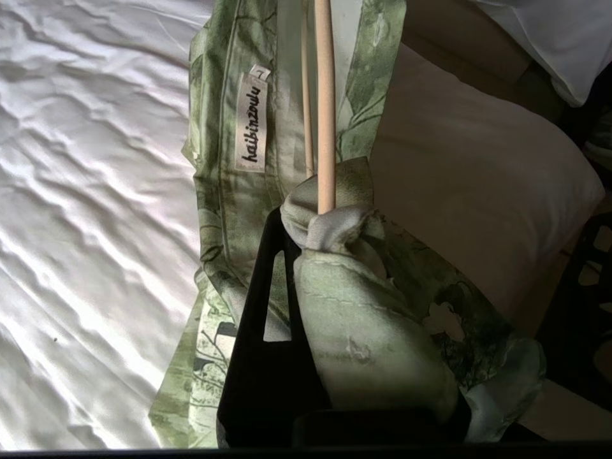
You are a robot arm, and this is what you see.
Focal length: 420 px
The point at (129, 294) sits 0.42 metres from the camera.
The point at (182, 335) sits 0.40 metres from the camera.
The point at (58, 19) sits 0.57 metres from the camera.
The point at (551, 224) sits 0.54 metres from the camera.
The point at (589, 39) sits 0.99 metres from the camera.
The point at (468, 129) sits 0.55 metres from the camera.
